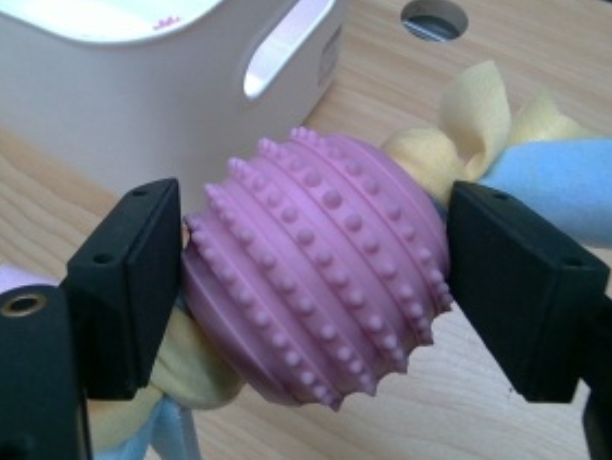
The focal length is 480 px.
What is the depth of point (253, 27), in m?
0.17
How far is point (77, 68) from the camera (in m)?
0.16
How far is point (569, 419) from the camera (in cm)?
21.8
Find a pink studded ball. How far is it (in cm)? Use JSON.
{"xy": [316, 258], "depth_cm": 8.0}
